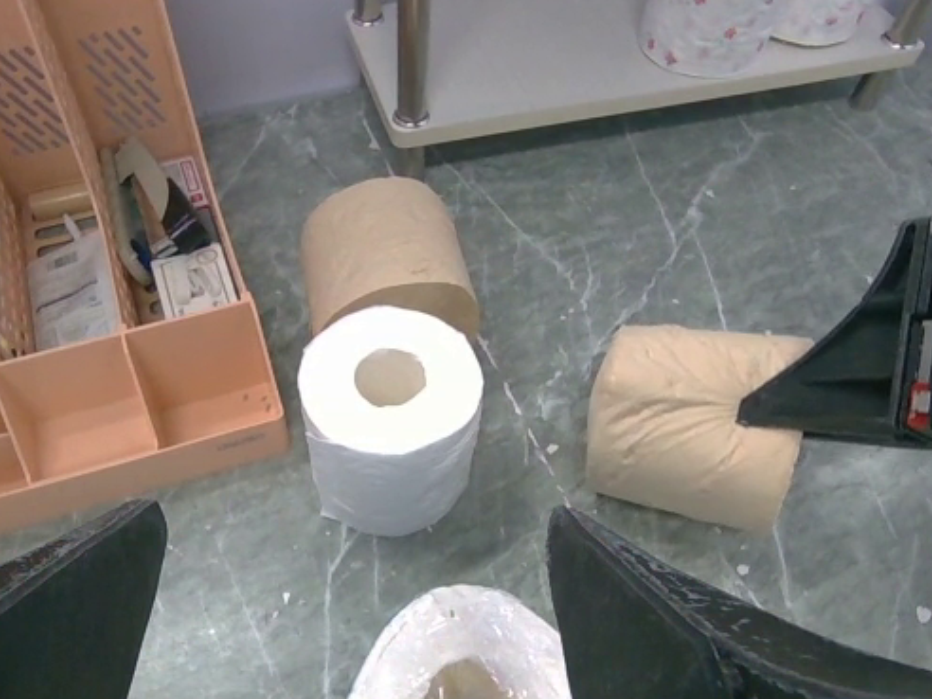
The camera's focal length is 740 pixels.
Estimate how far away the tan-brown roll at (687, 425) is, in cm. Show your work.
Physical size ~ 11.1 cm
Opposite edges: (588, 416), (801, 437)
Size in the image = sqrt((801 - 588)**2 + (437 - 416)**2) = 214 px
Distance = focal length * physical size / size in the image = 740 * 11.1 / 214 = 38.4 cm
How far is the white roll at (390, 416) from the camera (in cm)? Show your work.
Physical size ~ 14.1 cm
Opposite edges: (390, 307), (390, 535)
Size in the image = 535 - 307 = 228 px
Distance = focal length * physical size / size in the image = 740 * 14.1 / 228 = 45.8 cm
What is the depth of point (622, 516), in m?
0.48
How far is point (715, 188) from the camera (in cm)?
65.8
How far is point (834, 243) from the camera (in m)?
0.62
